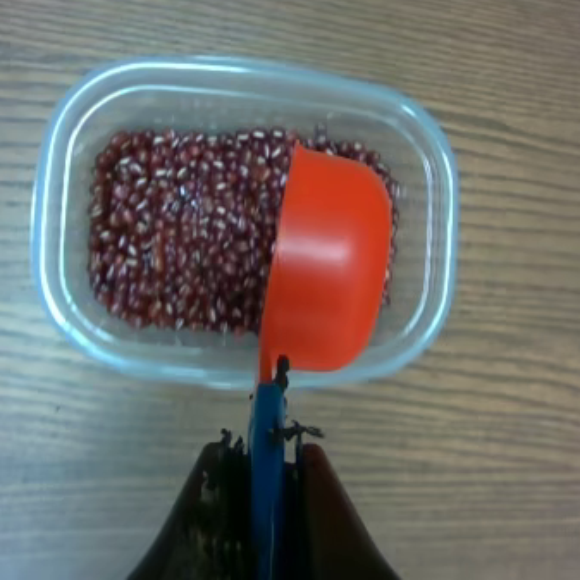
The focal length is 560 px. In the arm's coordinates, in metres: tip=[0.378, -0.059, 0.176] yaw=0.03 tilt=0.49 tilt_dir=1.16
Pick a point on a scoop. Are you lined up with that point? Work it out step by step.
Scoop: pixel (307, 290)
Spot straight below the gripper: (280, 473)
Gap right in the image ≈ 0.019 m
Gap up in the image ≈ 0.029 m
Image right, in the arm's axes = (cos(yaw), sin(yaw)) = (cos(0.03), sin(0.03)) = (1.000, 0.030)
Image up, in the arm's axes = (-sin(yaw), cos(yaw)) = (-0.030, 1.000)
Move = gap right · image right + gap up · image up = 0.019 · (1.000, 0.030) + 0.029 · (-0.030, 1.000) = (0.018, 0.030) m
Target = tip + move = (0.378, -0.059) + (0.018, 0.030) = (0.396, -0.029) m
Distance to move = √(0.018² + 0.030²) = 0.035 m
Lined up (within 0.02 m)? 0.035 ≥ 0.02, so no
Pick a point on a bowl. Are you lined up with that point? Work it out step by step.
Bowl: pixel (154, 92)
Spot straight below the gripper: (280, 473)
Gap right in the image ≈ -0.022 m
Gap up in the image ≈ 0.102 m
Image right, in the arm's axes = (cos(yaw), sin(yaw)) = (cos(0.03), sin(0.03)) = (1.000, 0.030)
Image up, in the arm's axes = (-sin(yaw), cos(yaw)) = (-0.030, 1.000)
Move = gap right · image right + gap up · image up = -0.022 · (1.000, 0.030) + 0.102 · (-0.030, 1.000) = (-0.025, 0.101) m
Target = tip + move = (0.378, -0.059) + (-0.025, 0.101) = (0.353, 0.042) m
Distance to move = √((-0.025)² + 0.101²) = 0.104 m
Lined up (within 0.02 m)? 0.104 ≥ 0.02, so no
